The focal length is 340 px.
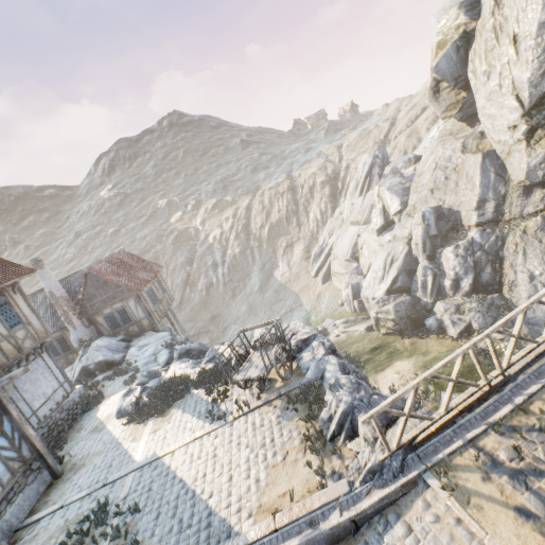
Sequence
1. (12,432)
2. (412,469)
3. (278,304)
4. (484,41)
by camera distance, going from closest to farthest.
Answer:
(412,469)
(12,432)
(484,41)
(278,304)

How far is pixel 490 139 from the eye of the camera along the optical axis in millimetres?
23271

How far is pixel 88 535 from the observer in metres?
9.37

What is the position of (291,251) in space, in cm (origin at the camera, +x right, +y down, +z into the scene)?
(278, -321, 4948)

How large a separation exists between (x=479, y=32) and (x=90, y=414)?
31849mm

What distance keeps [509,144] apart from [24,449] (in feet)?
92.7

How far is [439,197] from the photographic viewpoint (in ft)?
88.5

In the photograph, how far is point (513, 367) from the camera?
752 centimetres

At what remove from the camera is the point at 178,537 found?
7.99m

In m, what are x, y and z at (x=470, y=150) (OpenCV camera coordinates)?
(15.23, -9.49, 25.27)

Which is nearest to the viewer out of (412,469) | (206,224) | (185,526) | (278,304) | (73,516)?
(412,469)

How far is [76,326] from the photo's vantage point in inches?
945

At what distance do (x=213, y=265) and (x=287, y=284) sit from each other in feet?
49.3

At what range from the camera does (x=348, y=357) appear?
2466cm

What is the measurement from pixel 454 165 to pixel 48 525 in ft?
101

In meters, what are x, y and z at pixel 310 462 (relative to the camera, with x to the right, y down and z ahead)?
(0.85, 4.20, 7.85)

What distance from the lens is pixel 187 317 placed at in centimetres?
4793

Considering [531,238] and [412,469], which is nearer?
[412,469]

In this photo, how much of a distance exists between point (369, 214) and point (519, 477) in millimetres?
32916

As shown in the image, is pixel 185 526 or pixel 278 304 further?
pixel 278 304

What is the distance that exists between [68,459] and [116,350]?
8.80 meters

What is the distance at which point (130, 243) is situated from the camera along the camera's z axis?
71680 millimetres

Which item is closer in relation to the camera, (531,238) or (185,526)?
(185,526)
